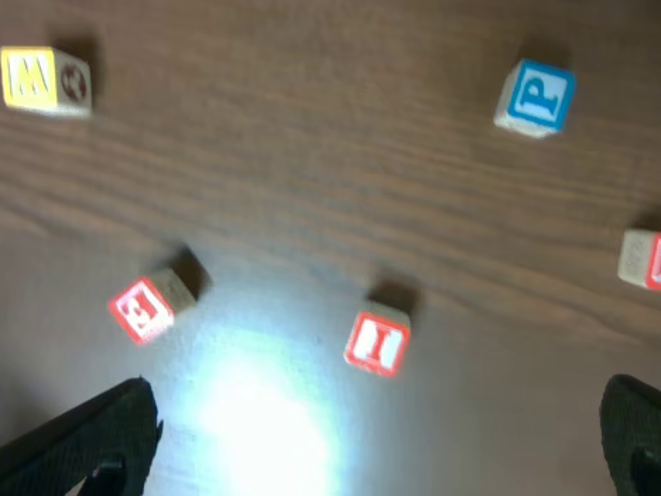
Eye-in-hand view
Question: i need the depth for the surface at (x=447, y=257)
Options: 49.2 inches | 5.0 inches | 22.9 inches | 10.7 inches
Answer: 10.7 inches

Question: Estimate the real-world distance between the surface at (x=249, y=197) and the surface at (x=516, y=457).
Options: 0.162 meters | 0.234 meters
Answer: 0.234 meters

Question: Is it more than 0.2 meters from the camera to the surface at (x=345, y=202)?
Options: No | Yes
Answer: Yes

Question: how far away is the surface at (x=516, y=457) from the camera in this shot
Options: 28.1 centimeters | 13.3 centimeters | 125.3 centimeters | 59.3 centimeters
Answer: 28.1 centimeters

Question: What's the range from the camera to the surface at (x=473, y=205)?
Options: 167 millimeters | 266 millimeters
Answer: 266 millimeters

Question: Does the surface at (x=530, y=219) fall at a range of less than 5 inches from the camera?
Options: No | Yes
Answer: No

